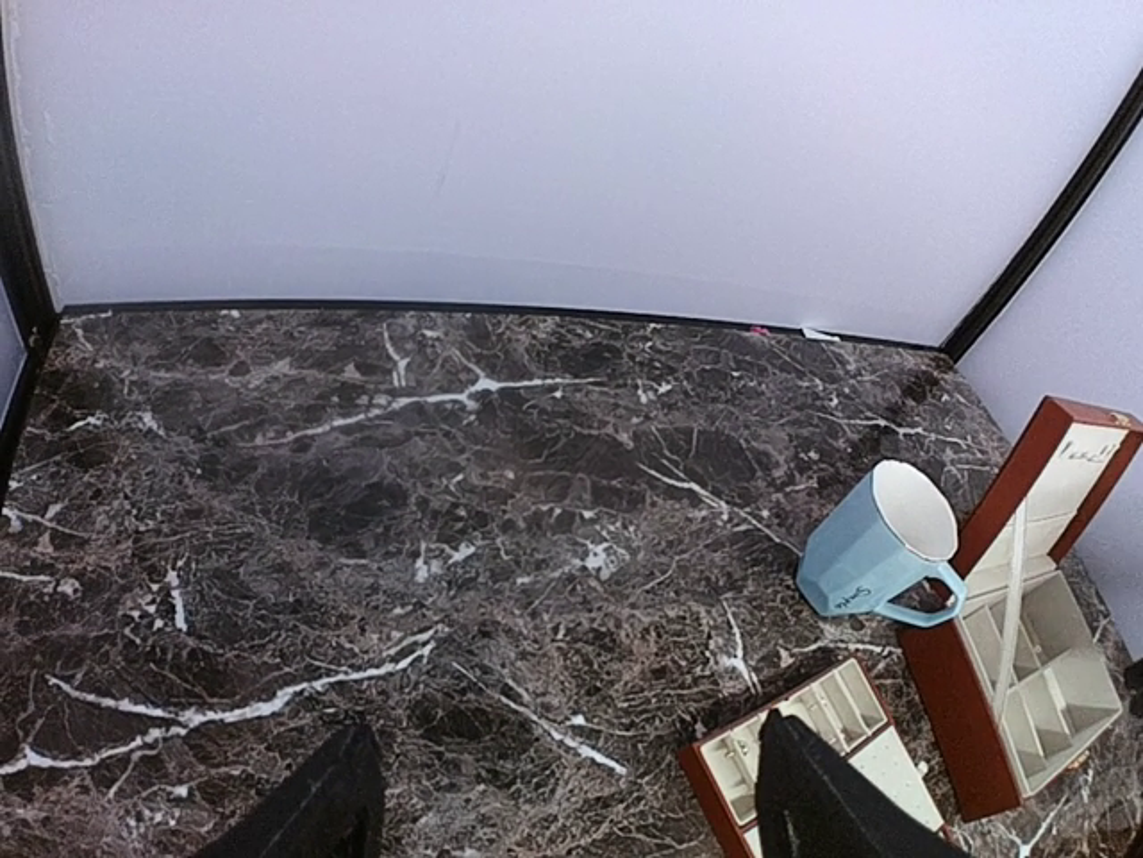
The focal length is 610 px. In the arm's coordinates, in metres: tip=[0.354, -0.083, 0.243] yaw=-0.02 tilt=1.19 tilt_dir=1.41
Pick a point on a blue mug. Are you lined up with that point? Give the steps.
Blue mug: pixel (886, 540)
Going straight down, the gripper lands at: (422, 843)
Error right in the picture: about 0.253 m
Error up in the picture: about 0.159 m
Picture right, in the arm's axes = (cos(yaw), sin(yaw)) = (cos(-0.02), sin(-0.02)) = (1.000, -0.020)
Picture up, in the arm's axes = (-sin(yaw), cos(yaw)) = (0.020, 1.000)
Move = error right * picture right + error up * picture up = 0.253 * (1.000, -0.020) + 0.159 * (0.020, 1.000) = (0.256, 0.154) m
Goal = tip + move = (0.354, -0.083) + (0.256, 0.154) = (0.610, 0.071) m
Distance to move = sqrt(0.256^2 + 0.154^2) = 0.299 m
Lined up (within 0.02 m)? 0.299 >= 0.02, so no
